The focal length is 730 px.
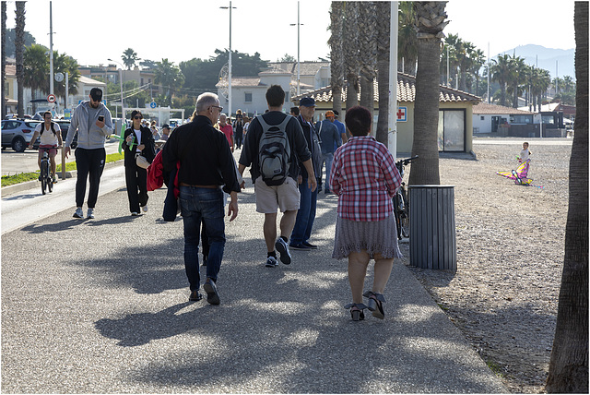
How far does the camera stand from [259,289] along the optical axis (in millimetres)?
6875

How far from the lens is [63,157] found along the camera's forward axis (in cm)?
1870

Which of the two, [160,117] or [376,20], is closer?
[376,20]

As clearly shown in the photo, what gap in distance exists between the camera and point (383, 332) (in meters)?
5.45

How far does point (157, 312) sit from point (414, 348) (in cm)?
220

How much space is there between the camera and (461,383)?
4.34 metres

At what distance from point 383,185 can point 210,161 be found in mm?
1519

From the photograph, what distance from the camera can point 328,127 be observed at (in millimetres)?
14781

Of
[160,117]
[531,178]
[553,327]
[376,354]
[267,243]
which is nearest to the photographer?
[376,354]

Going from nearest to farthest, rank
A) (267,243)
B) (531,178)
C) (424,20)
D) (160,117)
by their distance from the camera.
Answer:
(267,243)
(424,20)
(531,178)
(160,117)

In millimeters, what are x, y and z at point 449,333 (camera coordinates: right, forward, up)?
(1147, 5438, -1010)

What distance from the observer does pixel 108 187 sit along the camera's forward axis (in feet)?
60.3

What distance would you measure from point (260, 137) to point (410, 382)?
3.95 meters

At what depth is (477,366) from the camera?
4.66 m

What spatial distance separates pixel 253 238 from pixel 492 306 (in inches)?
161

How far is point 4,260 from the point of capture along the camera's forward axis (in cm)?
817

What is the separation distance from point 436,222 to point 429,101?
3.72 meters

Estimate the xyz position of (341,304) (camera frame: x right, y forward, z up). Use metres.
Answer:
(0.40, 6.34, -0.92)

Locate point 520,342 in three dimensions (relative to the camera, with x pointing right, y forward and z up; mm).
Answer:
(1711, 5559, -1102)

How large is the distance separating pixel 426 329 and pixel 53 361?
8.79ft

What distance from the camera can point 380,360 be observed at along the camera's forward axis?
475 centimetres

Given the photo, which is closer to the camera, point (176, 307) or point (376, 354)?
point (376, 354)
